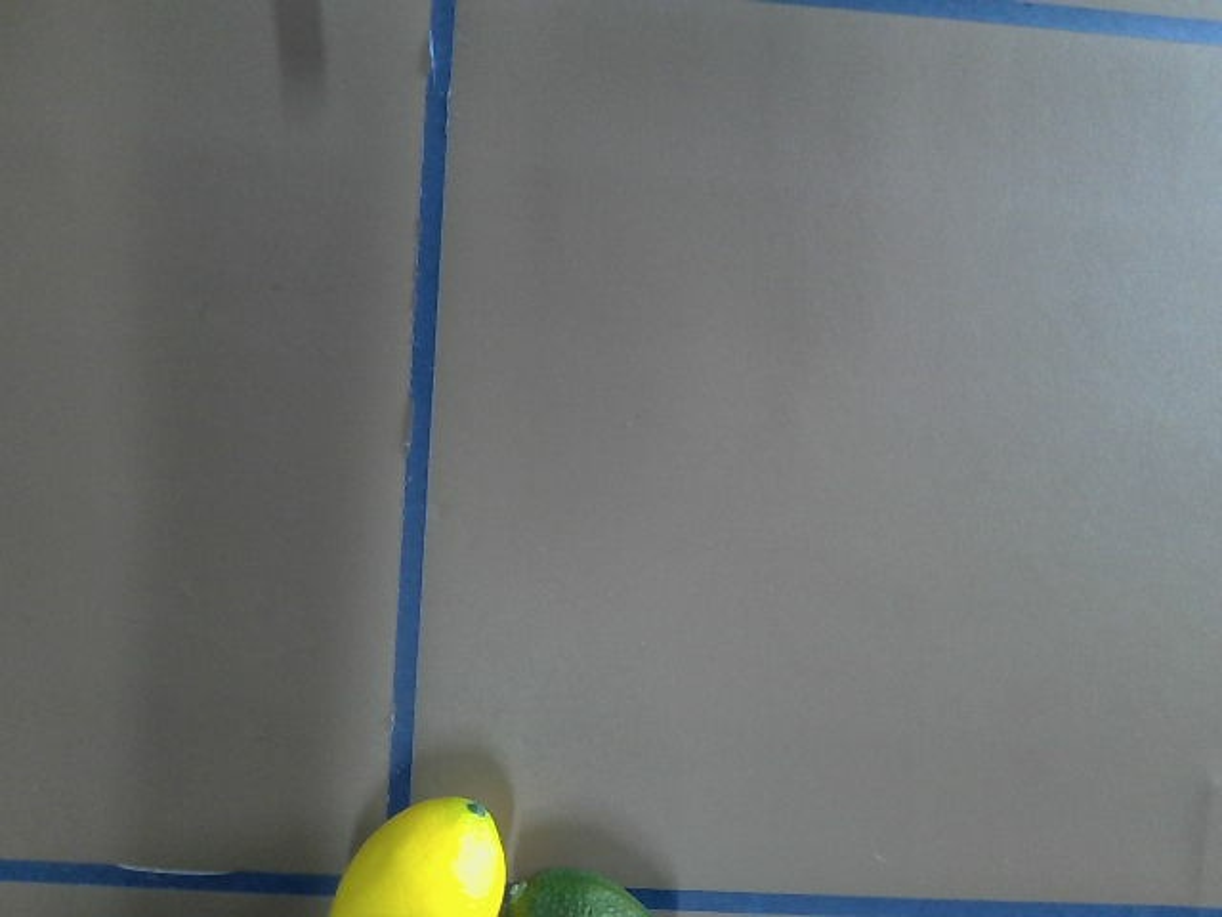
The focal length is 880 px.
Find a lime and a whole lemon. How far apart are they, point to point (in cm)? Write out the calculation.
Lime: at (583, 889), depth ≈ 36.4 cm
Whole lemon: at (434, 860), depth ≈ 34.1 cm
Gap across the image ≈ 6.1 cm
Depth gap = 36.4 − 34.1 = 2.3 cm
Straight-line distance = √(gap across the image² + depth gap²) = √(6.1² + 2.3²) = 6.5 cm
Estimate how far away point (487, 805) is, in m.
0.389
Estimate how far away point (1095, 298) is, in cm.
38.6
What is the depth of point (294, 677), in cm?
38.2
